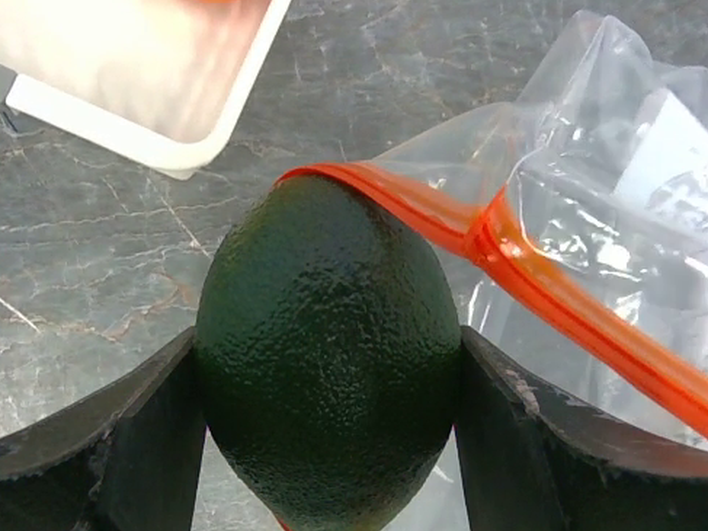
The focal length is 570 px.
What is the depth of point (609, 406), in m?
0.323
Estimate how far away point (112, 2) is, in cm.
25.6
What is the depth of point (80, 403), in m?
0.095
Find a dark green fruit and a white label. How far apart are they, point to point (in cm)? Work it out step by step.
Dark green fruit: at (327, 346), depth ≈ 10.4 cm
White label: at (681, 176), depth ≈ 33.7 cm
Difference across the image ≈ 21.8 cm
Depth difference = 33.7 - 10.4 = 23.3 cm
Total distance = sqrt(difference across the image^2 + depth difference^2) = sqrt(21.8^2 + 23.3^2) = 31.9 cm
